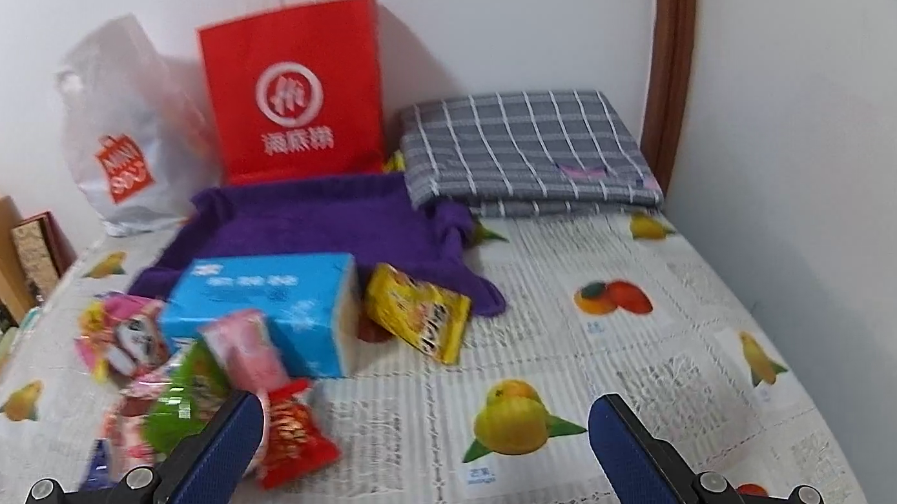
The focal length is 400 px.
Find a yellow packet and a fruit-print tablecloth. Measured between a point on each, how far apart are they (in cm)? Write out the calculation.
Yellow packet: pixel (418, 312), depth ≈ 30.0 cm
Fruit-print tablecloth: pixel (547, 489), depth ≈ 21.4 cm
Difference in the image plane ≈ 13.3 cm
Depth difference = 30.0 - 21.4 = 8.6 cm
Straight-line distance = √(difference in the image plane² + depth difference²) = √(13.3² + 8.6²) = 15.8 cm
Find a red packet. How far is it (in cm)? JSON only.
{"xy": [292, 437], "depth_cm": 22.8}
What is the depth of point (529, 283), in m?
0.38
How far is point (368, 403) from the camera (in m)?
0.28
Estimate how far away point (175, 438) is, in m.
0.20
